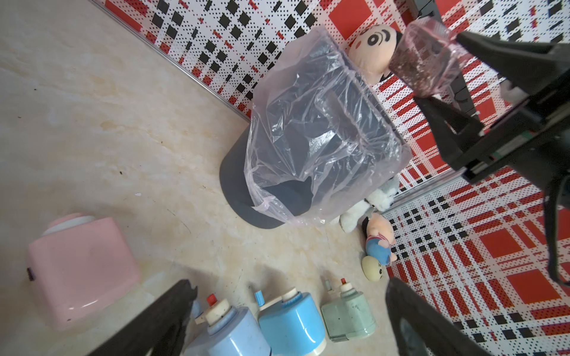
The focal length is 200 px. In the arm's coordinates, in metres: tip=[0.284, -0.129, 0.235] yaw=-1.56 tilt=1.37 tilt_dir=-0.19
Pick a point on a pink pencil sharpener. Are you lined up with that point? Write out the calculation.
Pink pencil sharpener: pixel (84, 271)
Where the gripper would land, going straight down: (135, 351)
Gap right in the image ≈ -0.075 m
Gap up in the image ≈ 0.031 m
Image right, in the arm's axes = (cos(yaw), sin(yaw)) = (cos(-1.56), sin(-1.56)) = (0.011, -1.000)
Image up, in the arm's axes = (-sin(yaw), cos(yaw)) = (1.000, 0.011)
Move = gap right × image right + gap up × image up = -0.075 × (0.011, -1.000) + 0.031 × (1.000, 0.011) = (0.030, 0.075) m
Goal = tip + move = (0.284, -0.129) + (0.030, 0.075) = (0.314, -0.054) m
Length of the move = √(0.030² + 0.075²) = 0.081 m
Lined up (within 0.02 m)? 0.081 ≥ 0.02, so no
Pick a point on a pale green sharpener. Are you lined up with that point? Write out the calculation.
Pale green sharpener: pixel (347, 313)
Where the gripper would land, going straight down: (135, 351)
Gap right in the image ≈ 0.312 m
Gap up in the image ≈ 0.074 m
Image right, in the arm's axes = (cos(yaw), sin(yaw)) = (cos(-1.56), sin(-1.56)) = (0.011, -1.000)
Image up, in the arm's axes = (-sin(yaw), cos(yaw)) = (1.000, 0.011)
Move = gap right × image right + gap up × image up = 0.312 × (0.011, -1.000) + 0.074 × (1.000, 0.011) = (0.077, -0.311) m
Goal = tip + move = (0.284, -0.129) + (0.077, -0.311) = (0.361, -0.440) m
Length of the move = √(0.077² + (-0.311)²) = 0.320 m
Lined up (within 0.02 m)? 0.320 ≥ 0.02, so no
